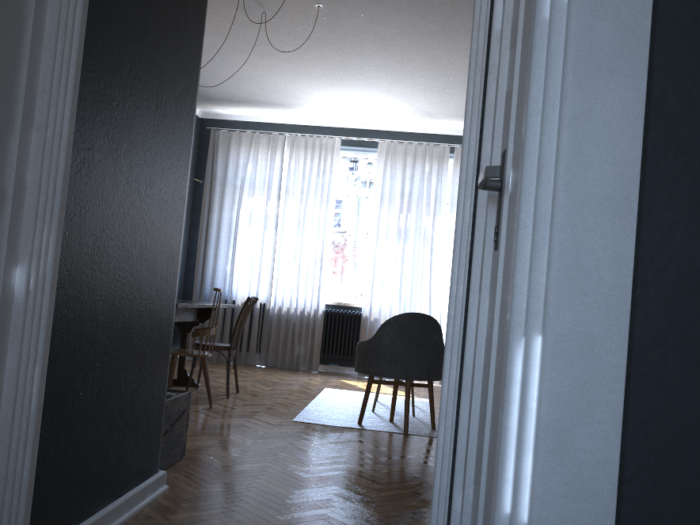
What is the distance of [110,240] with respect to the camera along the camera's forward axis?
2.18 metres

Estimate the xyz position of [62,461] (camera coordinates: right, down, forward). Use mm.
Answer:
(-821, 569, 1988)

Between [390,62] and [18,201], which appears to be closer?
[18,201]

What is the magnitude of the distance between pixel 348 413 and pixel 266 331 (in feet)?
10.3

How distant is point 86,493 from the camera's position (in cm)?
216

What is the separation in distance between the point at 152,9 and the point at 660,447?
7.21 feet

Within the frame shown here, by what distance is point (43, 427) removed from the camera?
186 centimetres

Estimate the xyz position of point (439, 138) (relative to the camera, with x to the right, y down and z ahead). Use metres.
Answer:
(1.07, -1.49, 8.43)

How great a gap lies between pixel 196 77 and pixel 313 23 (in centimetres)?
291

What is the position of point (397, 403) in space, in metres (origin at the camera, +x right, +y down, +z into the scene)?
(0.42, 1.23, 6.11)

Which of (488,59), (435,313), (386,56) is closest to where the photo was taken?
(488,59)

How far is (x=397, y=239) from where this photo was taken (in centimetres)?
817

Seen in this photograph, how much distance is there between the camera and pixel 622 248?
2.14ft

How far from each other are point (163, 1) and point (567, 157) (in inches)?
84.4

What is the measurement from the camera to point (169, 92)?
8.49 ft

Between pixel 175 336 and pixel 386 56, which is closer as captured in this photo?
pixel 386 56

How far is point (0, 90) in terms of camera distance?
1.58 meters

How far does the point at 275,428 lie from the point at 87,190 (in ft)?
8.94

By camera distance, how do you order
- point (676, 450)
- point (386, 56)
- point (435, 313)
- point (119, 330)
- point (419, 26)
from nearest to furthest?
point (676, 450), point (119, 330), point (419, 26), point (386, 56), point (435, 313)

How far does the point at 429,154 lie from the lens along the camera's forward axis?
8.23 m

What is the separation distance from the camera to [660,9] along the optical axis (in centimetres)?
69

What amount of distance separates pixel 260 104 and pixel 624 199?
25.2 feet
